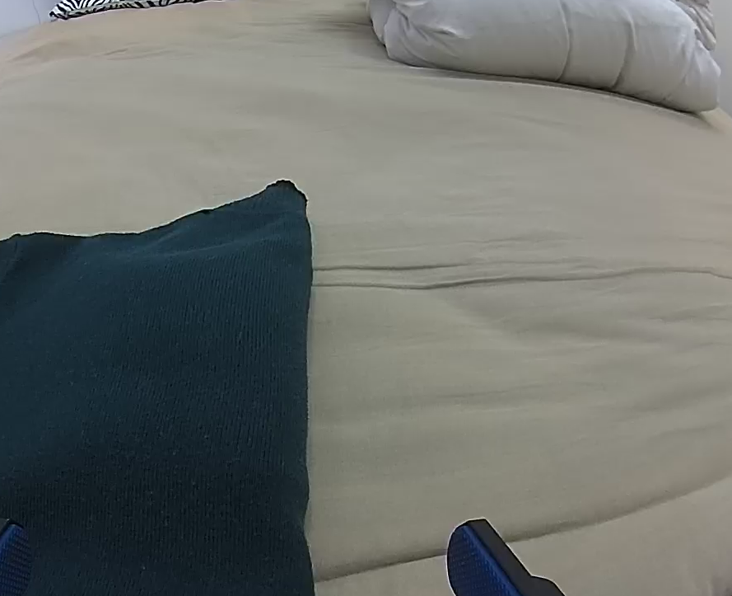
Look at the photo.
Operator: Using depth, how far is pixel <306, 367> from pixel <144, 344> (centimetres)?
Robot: 7.3 centimetres
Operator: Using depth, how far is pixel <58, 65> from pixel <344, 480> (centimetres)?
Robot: 76.1 centimetres
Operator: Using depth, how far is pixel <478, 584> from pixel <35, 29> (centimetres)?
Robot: 154.3 centimetres
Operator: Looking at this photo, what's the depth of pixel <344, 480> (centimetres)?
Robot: 17.2 centimetres
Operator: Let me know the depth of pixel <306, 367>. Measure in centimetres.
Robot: 20.8 centimetres
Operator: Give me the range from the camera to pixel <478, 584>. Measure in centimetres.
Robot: 9.2 centimetres
